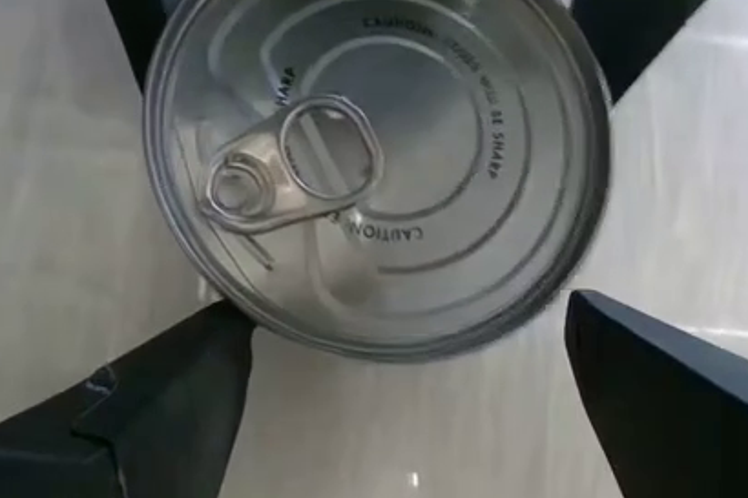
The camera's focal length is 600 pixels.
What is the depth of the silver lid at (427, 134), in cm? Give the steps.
Physical size ≈ 7.2 cm
Edges: (145, 134), (608, 134)
Size in the image = 608 - 145 = 463 px
Depth = focal length * physical size / size in the image = 600 * 7.2 / 463 = 9.3 cm
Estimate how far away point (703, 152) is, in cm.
16.3
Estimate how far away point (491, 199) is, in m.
0.094
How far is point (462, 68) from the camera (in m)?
0.097
